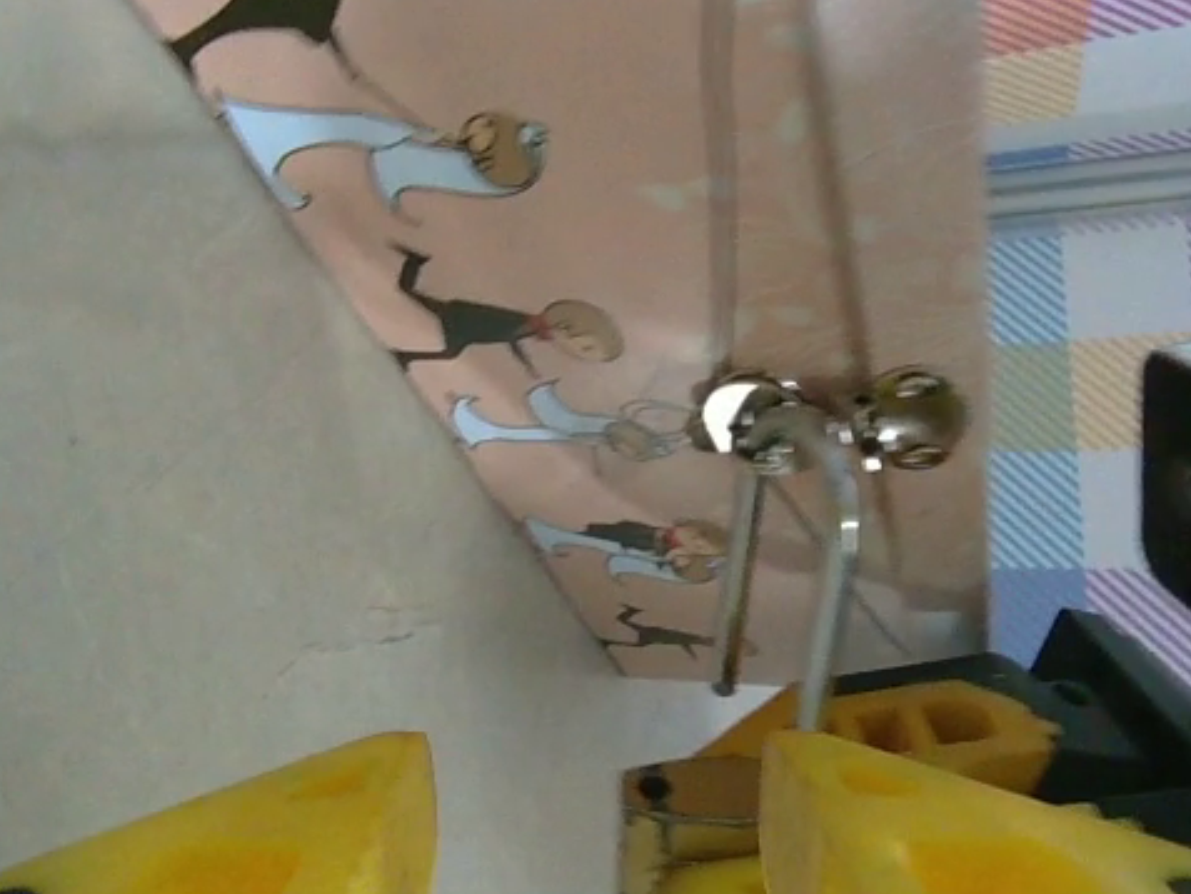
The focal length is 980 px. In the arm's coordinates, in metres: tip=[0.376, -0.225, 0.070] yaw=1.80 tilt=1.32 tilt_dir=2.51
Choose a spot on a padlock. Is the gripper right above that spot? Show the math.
Padlock: at (690, 835)
Where the gripper would land: (182, 767)
Error right in the picture ≈ 0.048 m
Error up in the picture ≈ -0.013 m
Picture right, in the arm's axes = (cos(yaw), sin(yaw)) = (cos(1.80), sin(1.80)) = (-0.227, 0.974)
Picture up, in the arm's axes = (-sin(yaw), cos(yaw)) = (-0.974, -0.227)
Move = error right × picture right + error up × picture up = 0.048 × (-0.227, 0.974) + (-0.013) × (-0.974, -0.227) = (0.002, 0.050) m
Target = tip + move = (0.376, -0.225) + (0.002, 0.050) = (0.378, -0.175) m
Distance to move = √(0.002² + 0.050²) = 0.050 m
Lined up (within 0.02 m)? 0.050 ≥ 0.02, so no
